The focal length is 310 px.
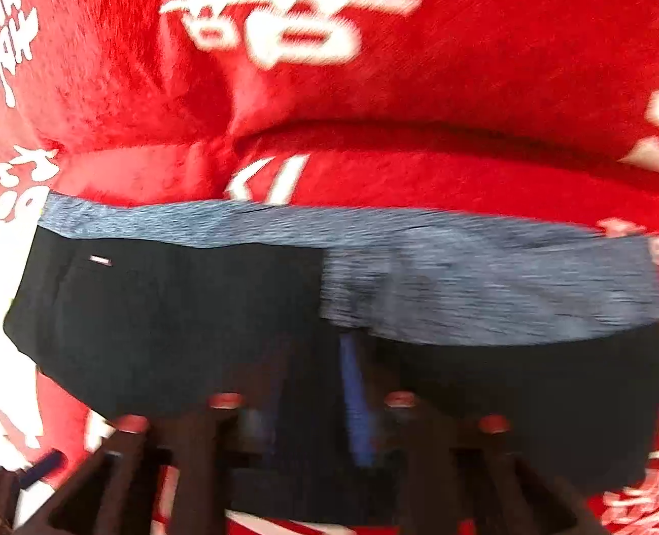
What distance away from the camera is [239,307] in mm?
179

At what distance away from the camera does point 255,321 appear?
0.174 metres

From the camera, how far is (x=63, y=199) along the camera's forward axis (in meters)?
0.233

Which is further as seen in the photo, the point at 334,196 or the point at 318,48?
the point at 334,196

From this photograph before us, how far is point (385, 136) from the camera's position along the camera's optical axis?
21.5 centimetres

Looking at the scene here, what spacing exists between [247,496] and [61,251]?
10.79 inches

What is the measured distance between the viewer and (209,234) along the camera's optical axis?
19.9 cm

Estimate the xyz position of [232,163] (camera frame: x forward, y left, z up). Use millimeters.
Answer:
(249, 83, 89)

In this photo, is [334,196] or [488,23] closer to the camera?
[488,23]

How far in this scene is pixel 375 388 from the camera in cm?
9.0

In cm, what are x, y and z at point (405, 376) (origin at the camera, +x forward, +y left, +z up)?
(14.1, -3.7, -5.3)

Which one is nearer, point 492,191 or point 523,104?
point 523,104

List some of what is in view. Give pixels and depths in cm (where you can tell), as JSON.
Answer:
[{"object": "pants", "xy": [167, 322], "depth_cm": 19.0}, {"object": "folded-over band", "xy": [472, 282]}, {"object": "red blanket", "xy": [421, 69], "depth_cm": 14.3}]

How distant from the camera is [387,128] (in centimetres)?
21.3

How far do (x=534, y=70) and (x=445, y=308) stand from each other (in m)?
0.144

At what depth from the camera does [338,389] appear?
0.498 feet

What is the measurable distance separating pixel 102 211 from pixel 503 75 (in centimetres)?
31.4

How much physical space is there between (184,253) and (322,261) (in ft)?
0.333
